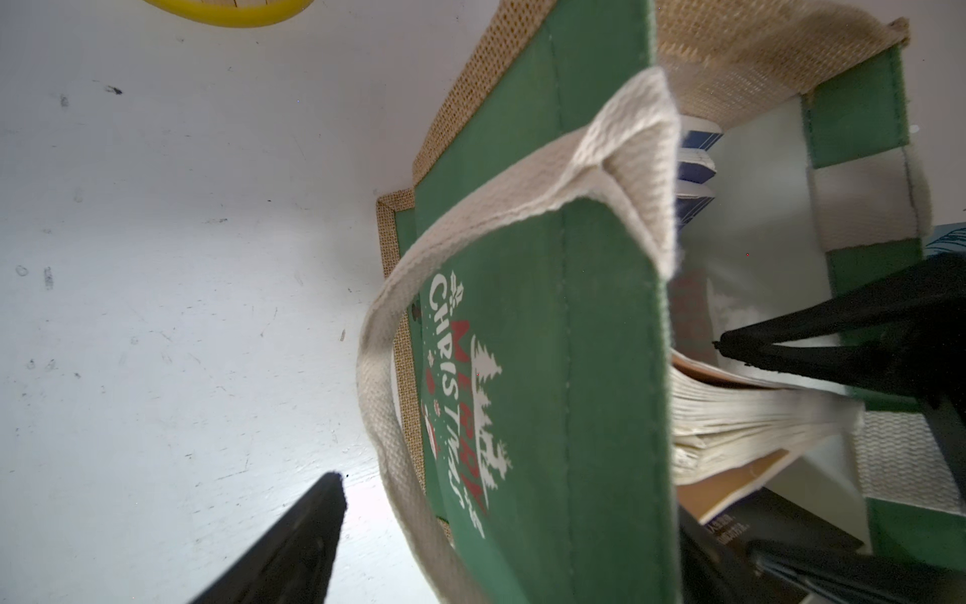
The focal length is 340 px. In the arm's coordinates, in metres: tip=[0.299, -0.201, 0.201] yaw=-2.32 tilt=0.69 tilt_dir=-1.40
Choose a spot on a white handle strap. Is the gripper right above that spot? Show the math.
White handle strap: at (612, 162)
Where the gripper would land: (371, 381)
Offset right in the picture ≈ 0.009 m
Offset up in the picture ≈ 0.074 m
Picture right, in the arm's axes = (cos(yaw), sin(yaw)) = (cos(-2.32), sin(-2.32)) = (-0.681, -0.732)
Picture up, in the arm's axes = (-sin(yaw), cos(yaw)) = (0.732, -0.681)
Move = offset right × picture right + offset up × picture up = 0.009 × (-0.681, -0.732) + 0.074 × (0.732, -0.681) = (0.048, -0.057) m
Target = tip + move = (0.299, -0.201) + (0.048, -0.057) = (0.347, -0.258) m
Length of the move = √(0.048² + (-0.057)²) = 0.075 m
Lined up (within 0.02 m)? 0.075 ≥ 0.02, so no
